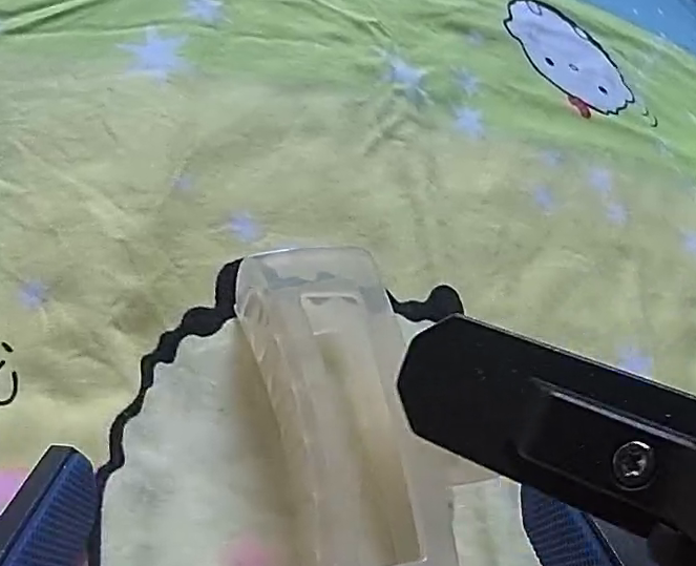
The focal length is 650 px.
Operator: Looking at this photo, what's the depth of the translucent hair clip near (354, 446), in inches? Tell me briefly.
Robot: Depth: 5.2 inches.
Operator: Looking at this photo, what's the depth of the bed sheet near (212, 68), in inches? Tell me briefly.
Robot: Depth: 7.5 inches.
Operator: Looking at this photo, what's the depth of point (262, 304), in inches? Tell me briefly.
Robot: Depth: 5.5 inches.
